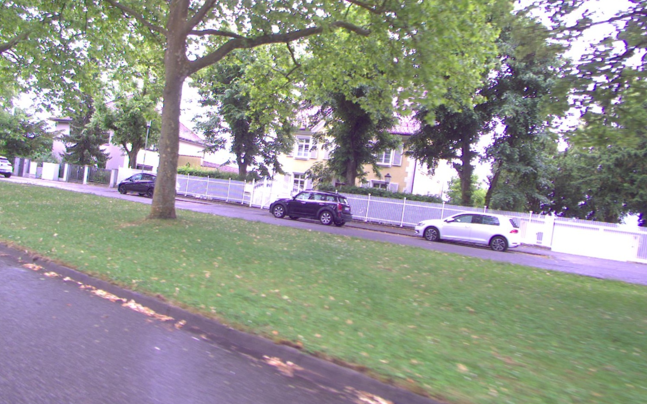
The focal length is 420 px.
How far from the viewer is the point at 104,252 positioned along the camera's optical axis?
7.59 metres

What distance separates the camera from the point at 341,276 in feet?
24.7

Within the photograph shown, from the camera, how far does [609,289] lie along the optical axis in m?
9.33

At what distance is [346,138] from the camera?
27.1 metres

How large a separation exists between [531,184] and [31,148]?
4739 centimetres

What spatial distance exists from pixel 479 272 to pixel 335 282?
360 centimetres

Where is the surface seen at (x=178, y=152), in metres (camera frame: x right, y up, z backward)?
(-3.99, 1.31, -11.48)

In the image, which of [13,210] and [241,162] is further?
[241,162]

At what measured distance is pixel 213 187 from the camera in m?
30.2

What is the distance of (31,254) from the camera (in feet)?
23.5

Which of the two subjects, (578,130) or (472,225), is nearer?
(578,130)

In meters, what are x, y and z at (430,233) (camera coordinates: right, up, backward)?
(4.56, -1.31, -18.25)

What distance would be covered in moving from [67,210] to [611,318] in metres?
13.9

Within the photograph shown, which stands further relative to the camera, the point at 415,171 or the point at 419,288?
the point at 415,171

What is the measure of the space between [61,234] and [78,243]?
1142 millimetres

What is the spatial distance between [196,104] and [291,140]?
745cm

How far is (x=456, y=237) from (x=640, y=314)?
11145 millimetres

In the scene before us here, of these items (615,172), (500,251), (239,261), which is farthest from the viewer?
(615,172)

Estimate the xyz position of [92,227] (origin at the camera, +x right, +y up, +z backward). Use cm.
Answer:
(-559, -60, -1003)

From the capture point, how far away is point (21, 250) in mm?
7413

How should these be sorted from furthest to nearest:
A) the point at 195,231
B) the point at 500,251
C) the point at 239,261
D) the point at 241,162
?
the point at 241,162
the point at 500,251
the point at 195,231
the point at 239,261

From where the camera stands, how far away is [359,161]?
27.2 m

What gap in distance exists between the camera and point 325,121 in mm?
31206
